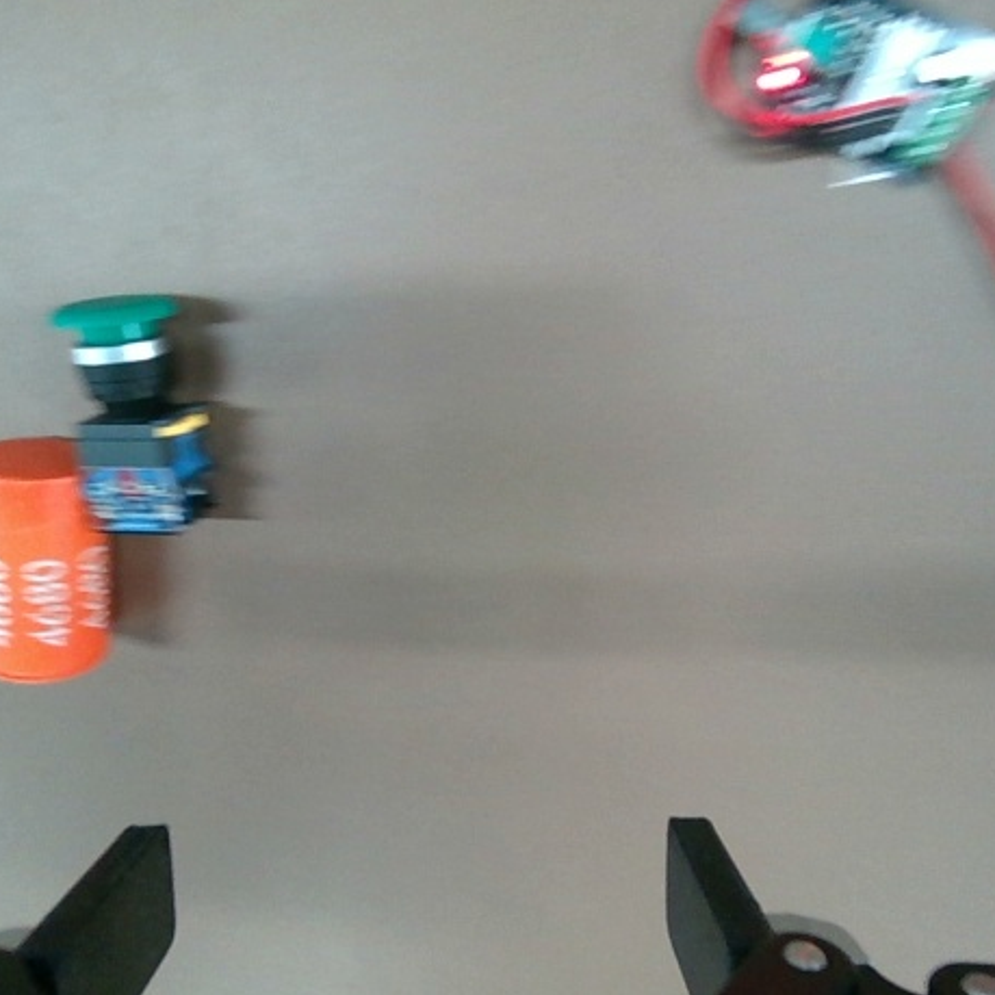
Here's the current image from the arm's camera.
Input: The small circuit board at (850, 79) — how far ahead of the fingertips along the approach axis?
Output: 64 mm ahead.
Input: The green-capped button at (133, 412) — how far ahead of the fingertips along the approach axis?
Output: 124 mm ahead.
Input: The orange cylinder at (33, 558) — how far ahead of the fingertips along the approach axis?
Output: 128 mm ahead.
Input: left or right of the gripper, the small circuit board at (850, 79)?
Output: Confirmed: right.
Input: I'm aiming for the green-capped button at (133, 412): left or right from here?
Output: Left, as far as I can tell.
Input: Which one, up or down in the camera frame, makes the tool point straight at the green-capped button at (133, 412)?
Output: That's a move up.
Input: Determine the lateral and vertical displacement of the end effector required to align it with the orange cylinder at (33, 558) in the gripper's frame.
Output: Shift 143 mm left and 39 mm up.
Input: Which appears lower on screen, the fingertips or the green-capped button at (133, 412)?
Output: In the image, the fingertips appear lower than the green-capped button at (133, 412).
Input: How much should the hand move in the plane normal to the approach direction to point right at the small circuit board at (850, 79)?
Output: It's 106 mm right and 171 mm up in the gripper's frame.
